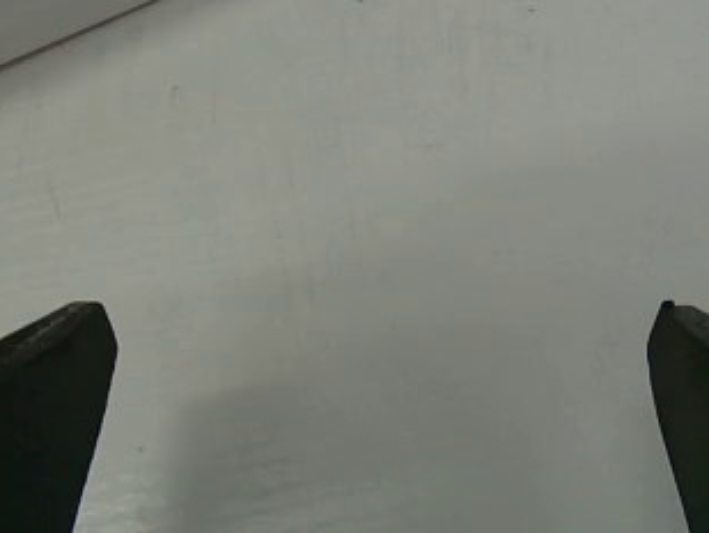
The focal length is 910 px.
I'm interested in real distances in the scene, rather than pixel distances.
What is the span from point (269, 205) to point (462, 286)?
4.9 centimetres

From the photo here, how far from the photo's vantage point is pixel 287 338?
0.665ft

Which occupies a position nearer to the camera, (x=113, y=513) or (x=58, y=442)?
(x=58, y=442)

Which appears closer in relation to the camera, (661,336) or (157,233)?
(661,336)

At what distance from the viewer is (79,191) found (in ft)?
0.713

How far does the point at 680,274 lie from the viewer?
8.20 inches

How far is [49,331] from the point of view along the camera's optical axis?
0.132 meters

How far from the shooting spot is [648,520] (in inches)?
7.37

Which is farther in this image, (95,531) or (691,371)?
(95,531)

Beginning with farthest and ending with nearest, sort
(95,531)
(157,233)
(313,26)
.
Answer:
(313,26)
(157,233)
(95,531)

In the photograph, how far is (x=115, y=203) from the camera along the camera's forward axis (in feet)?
0.710

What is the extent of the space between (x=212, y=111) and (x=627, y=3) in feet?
0.378

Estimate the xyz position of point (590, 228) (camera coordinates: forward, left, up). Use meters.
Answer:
(0.213, -0.056, 0.009)

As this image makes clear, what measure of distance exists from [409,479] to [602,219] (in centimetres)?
7.6

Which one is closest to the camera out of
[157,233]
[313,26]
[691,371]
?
[691,371]

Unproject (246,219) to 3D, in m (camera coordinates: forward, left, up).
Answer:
(0.214, 0.025, 0.011)

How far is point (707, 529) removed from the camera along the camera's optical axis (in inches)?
4.91

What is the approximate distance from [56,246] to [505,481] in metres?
0.114

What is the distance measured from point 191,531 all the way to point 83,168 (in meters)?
0.090

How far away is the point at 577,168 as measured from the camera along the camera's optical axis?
21.9 centimetres

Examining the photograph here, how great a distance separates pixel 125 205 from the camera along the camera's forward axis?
0.216 m

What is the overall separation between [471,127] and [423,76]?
0.063ft

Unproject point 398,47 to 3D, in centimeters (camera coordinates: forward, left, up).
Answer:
(23.4, -1.2, 5.7)
